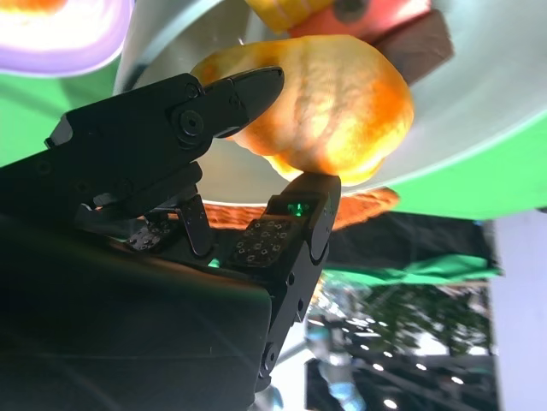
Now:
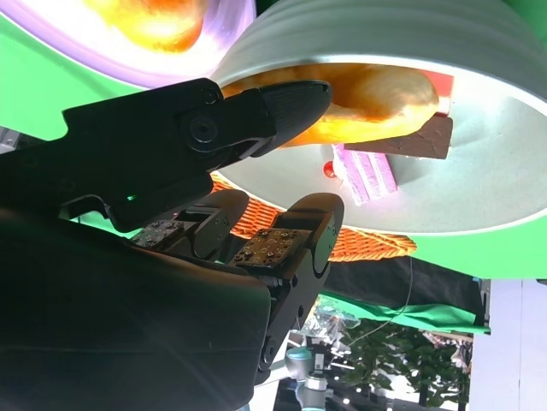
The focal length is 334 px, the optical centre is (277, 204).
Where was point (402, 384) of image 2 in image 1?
[428, 340]
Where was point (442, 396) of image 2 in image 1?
[468, 343]
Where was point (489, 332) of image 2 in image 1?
[502, 274]
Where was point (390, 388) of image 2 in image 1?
[417, 346]
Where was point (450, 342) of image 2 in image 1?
[466, 290]
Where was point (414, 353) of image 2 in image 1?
[434, 308]
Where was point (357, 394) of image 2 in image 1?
[388, 358]
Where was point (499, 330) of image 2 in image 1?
[513, 271]
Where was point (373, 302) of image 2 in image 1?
[378, 267]
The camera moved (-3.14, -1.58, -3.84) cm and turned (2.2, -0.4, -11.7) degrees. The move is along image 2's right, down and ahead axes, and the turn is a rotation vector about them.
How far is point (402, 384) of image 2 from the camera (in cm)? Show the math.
Match in image 1: (428, 340)
Lens distortion: small
With the camera's turn undone = (428, 340) rotated by (-2.2, 0.4, 11.7) degrees = (401, 384)
Shift in x = 401 - 402 = -1 px, too small to triangulate
Depth by eye ≈ 410.8 cm
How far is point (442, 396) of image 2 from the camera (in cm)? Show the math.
Match in image 1: (468, 343)
Lens distortion: small
With the camera's turn undone = (468, 343) rotated by (-2.2, 0.4, 11.7) degrees = (441, 396)
Shift in x = 441 - 442 = -1 px, too small to triangulate
Depth by eye ≈ 406.0 cm
